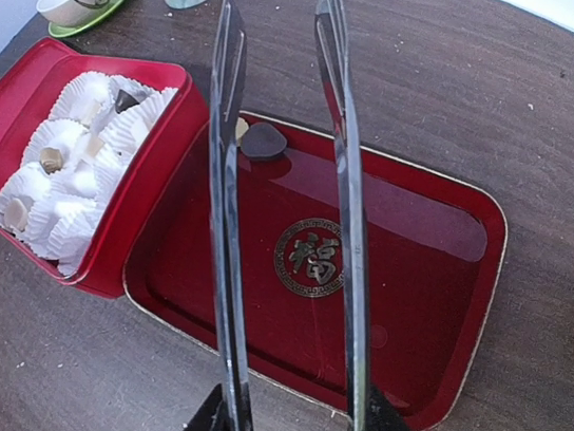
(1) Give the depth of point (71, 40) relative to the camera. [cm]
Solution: 40.3 cm
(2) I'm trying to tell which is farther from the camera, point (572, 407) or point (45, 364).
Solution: point (45, 364)
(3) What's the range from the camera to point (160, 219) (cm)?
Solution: 25.9 cm
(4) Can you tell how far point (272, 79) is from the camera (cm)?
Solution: 30.8 cm
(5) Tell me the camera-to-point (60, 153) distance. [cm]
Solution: 30.1 cm
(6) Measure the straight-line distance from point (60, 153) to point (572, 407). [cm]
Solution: 48.5 cm
